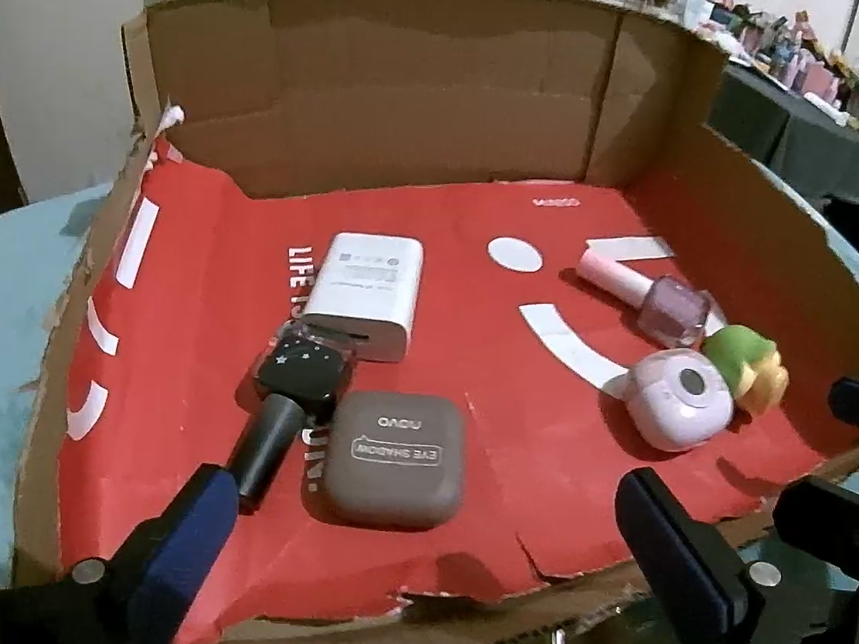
Ignore everything else; how wide is the grey eye shadow case, in centimeters? No need to be exact. -> 5
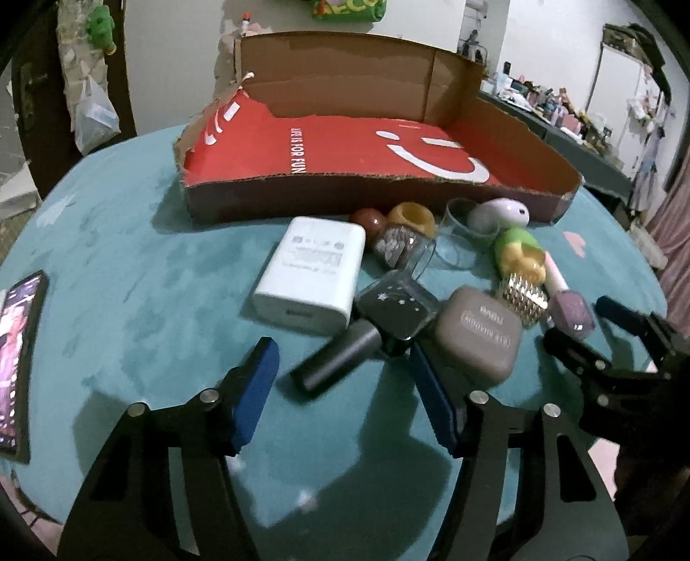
Ignore everything else; how wide is the white power bank, in centimeters? No need to be exact. -> 4
